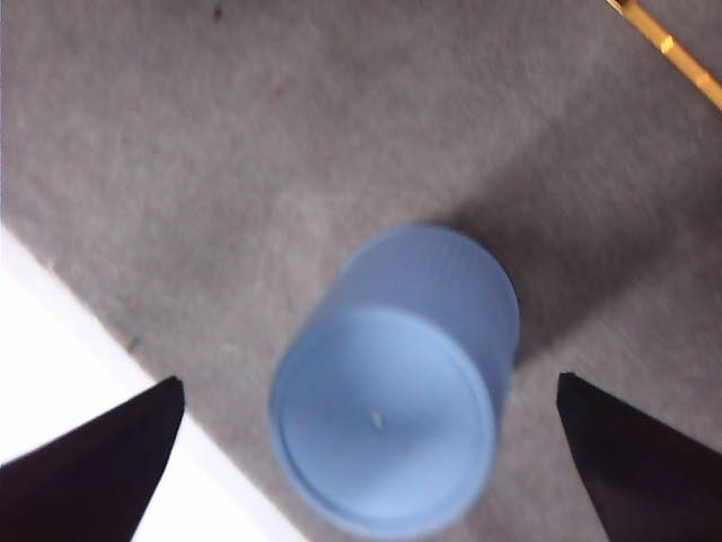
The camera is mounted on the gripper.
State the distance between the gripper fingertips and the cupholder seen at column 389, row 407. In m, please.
0.008
